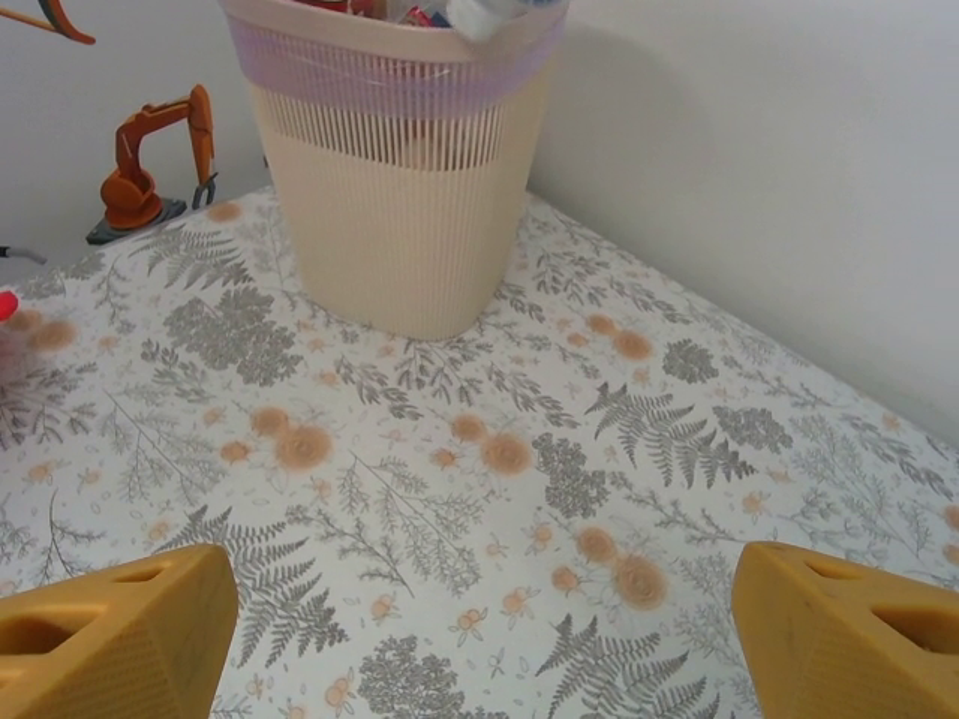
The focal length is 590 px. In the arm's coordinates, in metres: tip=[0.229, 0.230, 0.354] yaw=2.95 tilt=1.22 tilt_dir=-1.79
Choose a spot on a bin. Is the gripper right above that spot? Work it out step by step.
Bin: pixel (397, 180)
Going straight down, the gripper lands: below the picture
Offset right in the picture ≈ -0.054 m
Offset up in the picture ≈ 0.372 m
Picture right, in the arm's axes = (cos(yaw), sin(yaw)) = (cos(2.95), sin(2.95)) = (-0.982, 0.190)
Picture up, in the arm's axes = (-sin(yaw), cos(yaw)) = (-0.190, -0.982)
Move = offset right × picture right + offset up × picture up = -0.054 × (-0.982, 0.190) + 0.372 × (-0.190, -0.982) = (-0.018, -0.376) m
New position = tip + move = (0.229, 0.230) + (-0.018, -0.376) = (0.211, -0.146) m
Distance to move = √((-0.018)² + (-0.376)²) = 0.376 m
Lined up (within 0.02 m)? 0.376 ≥ 0.02, so no
